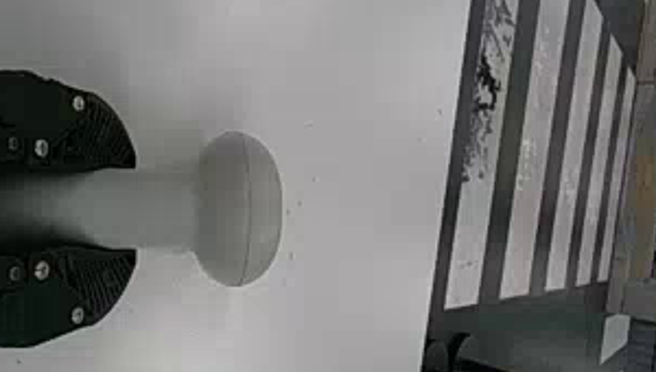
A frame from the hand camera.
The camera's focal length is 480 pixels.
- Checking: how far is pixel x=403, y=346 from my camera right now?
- 0.46 m
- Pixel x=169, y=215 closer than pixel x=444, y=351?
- Yes
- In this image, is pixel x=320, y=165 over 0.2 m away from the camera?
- Yes
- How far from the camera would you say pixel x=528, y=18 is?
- 2.82 m
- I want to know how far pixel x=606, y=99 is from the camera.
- 4.59 m
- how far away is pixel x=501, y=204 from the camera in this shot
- 2.77 m
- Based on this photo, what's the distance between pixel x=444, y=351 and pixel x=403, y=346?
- 1.96 m
